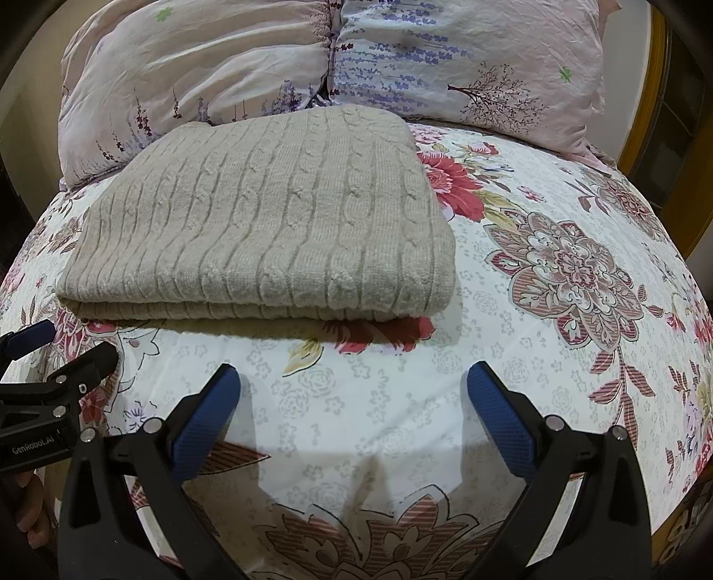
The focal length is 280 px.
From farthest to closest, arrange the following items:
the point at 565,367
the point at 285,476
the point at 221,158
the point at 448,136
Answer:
the point at 448,136
the point at 221,158
the point at 565,367
the point at 285,476

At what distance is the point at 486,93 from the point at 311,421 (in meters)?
0.382

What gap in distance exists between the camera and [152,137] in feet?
0.818

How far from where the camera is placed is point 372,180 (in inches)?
5.16

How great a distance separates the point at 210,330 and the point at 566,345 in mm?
190

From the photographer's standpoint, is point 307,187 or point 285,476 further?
point 307,187

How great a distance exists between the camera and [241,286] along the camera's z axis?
97mm

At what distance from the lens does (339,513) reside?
7.6cm

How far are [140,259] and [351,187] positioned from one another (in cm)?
11.2

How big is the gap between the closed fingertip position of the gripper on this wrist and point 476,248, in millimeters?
101

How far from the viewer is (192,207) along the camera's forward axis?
0.409 feet

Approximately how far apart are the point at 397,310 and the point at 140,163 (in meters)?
0.223

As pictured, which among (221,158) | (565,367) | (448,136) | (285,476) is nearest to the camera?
(285,476)

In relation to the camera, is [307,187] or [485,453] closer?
[485,453]

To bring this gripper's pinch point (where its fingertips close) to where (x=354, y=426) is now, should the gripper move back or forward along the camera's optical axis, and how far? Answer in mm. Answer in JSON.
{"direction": "back", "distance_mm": 32}

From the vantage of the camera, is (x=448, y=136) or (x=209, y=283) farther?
(x=448, y=136)

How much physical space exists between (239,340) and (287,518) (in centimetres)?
8.3

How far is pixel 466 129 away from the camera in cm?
29.8

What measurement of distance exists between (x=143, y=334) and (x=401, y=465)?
147mm

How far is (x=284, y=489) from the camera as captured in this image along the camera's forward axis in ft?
0.266

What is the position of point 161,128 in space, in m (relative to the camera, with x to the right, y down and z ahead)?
(-0.255, -0.214, 0.242)

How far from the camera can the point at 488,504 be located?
74 mm

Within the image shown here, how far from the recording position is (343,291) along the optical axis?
9.6cm

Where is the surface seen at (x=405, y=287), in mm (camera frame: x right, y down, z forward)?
(17, -1, 94)

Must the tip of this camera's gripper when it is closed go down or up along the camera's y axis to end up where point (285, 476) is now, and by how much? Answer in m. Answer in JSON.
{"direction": "down", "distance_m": 0.034}

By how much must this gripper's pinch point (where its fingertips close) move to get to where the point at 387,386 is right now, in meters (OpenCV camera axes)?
(0.012, 0.002, -0.022)

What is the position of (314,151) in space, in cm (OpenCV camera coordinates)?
(-2.4, -8.2, 14.4)
